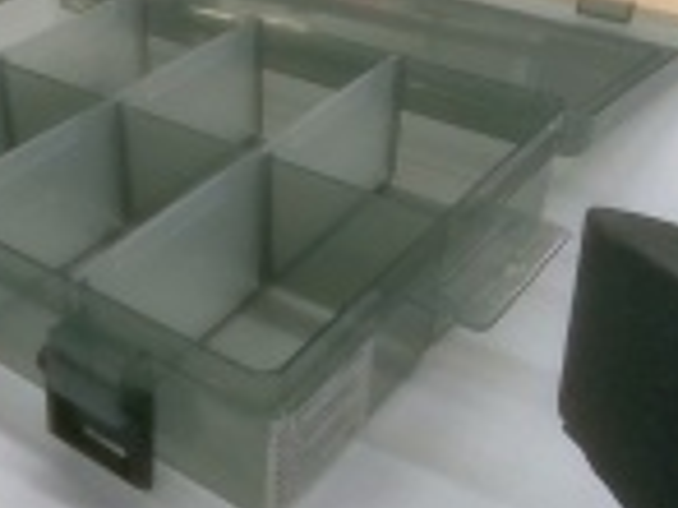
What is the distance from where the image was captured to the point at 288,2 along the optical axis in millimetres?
408

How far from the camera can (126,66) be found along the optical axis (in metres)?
0.325

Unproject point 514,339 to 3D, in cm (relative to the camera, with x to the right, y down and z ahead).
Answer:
(4.1, 2.0, 25.5)

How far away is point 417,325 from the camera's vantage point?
227 mm

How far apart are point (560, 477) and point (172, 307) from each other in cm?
9.1

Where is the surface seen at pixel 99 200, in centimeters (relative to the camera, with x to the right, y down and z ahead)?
(-6.5, -1.4, 26.4)

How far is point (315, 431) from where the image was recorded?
0.649 feet

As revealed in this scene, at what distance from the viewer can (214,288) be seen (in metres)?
0.244

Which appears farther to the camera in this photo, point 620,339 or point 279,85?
point 279,85

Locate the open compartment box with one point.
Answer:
(209, 182)

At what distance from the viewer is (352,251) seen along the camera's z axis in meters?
0.240

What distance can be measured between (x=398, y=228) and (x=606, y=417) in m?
0.133

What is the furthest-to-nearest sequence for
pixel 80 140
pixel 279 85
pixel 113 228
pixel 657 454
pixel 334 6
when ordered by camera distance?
pixel 334 6 > pixel 279 85 > pixel 113 228 > pixel 80 140 > pixel 657 454

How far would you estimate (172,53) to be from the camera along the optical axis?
0.328m

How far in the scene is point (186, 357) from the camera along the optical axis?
0.602 feet

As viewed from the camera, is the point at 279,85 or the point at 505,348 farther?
the point at 279,85

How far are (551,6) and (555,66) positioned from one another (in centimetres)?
5.1

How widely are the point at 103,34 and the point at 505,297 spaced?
169mm
